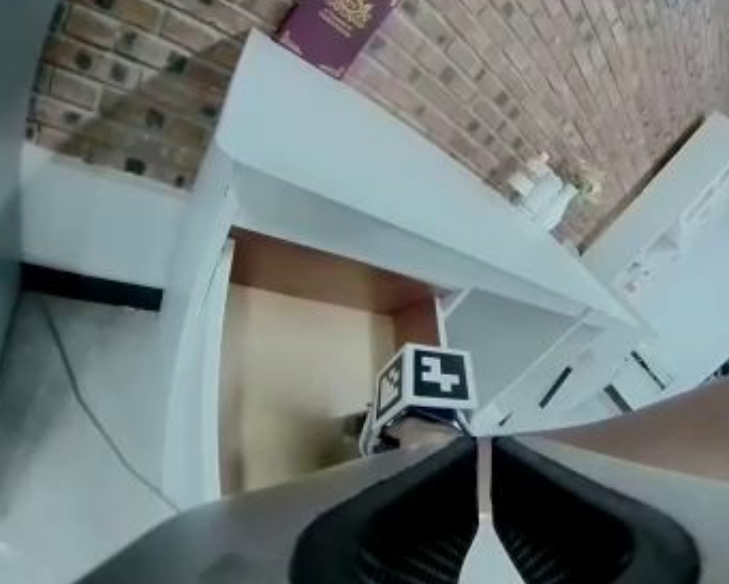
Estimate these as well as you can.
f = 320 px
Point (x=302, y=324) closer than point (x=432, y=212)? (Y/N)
N
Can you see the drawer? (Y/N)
Y
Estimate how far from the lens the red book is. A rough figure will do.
about 52 cm
